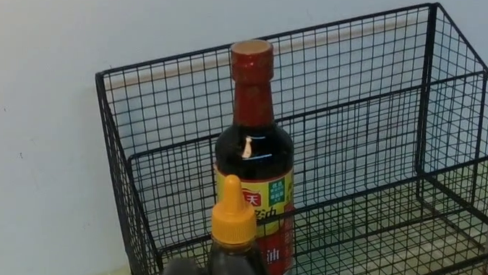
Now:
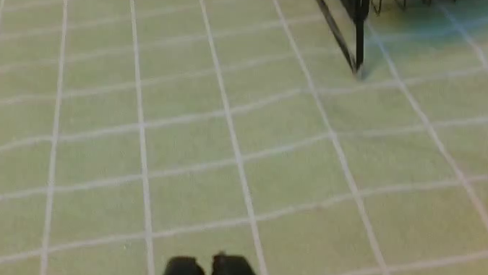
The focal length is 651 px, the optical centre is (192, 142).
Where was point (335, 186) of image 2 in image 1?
out of view
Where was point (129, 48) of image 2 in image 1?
out of view
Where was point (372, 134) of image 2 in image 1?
out of view
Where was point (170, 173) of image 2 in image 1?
out of view
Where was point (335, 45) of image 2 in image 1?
out of view
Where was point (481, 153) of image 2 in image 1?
out of view
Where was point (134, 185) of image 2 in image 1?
out of view
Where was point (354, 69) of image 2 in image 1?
out of view
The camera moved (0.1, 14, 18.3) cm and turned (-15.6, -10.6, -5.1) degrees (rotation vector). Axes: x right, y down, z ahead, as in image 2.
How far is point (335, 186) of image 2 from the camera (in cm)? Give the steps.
In image 1: out of view, so can't triangulate
Estimated depth ≈ 30.6 cm
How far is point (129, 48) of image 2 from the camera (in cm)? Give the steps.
In image 1: out of view, so can't triangulate
Estimated depth ≈ 41.5 cm
